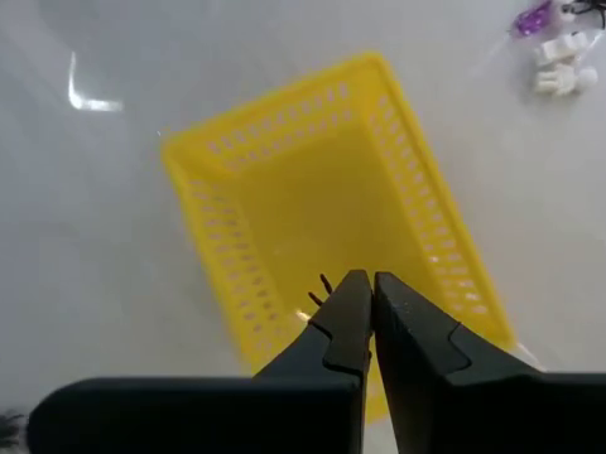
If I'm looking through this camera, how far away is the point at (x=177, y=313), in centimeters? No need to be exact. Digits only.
24
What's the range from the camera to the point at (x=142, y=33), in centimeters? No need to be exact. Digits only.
26
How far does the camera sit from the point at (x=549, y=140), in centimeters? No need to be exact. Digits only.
23
